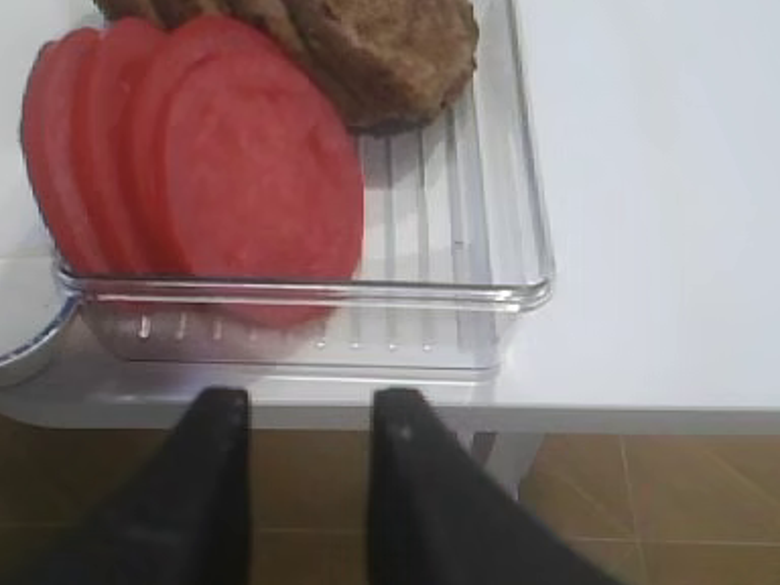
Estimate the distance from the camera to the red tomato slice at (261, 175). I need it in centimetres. 28.9 centimetres.
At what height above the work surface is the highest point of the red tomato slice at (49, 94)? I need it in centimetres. Its top is 7.6 centimetres up.
